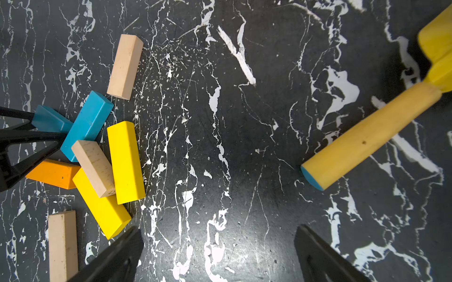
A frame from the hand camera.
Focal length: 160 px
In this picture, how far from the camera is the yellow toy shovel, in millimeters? 121 millimeters
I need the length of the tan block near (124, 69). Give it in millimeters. 77 millimeters
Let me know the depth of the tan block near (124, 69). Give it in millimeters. 201 millimeters
